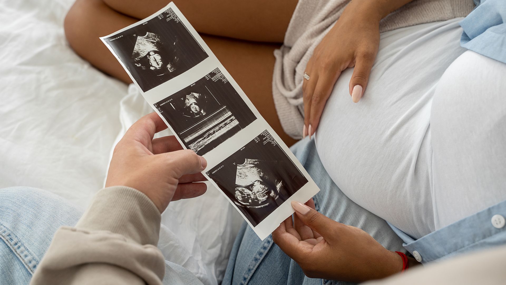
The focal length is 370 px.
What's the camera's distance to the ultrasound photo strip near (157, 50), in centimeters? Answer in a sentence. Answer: The ultrasound photo strip near (157, 50) has a depth from the camera of 50.2 cm.
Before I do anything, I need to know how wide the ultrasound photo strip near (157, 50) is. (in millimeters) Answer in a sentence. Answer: For the ultrasound photo strip near (157, 50), the width is 123 mm.
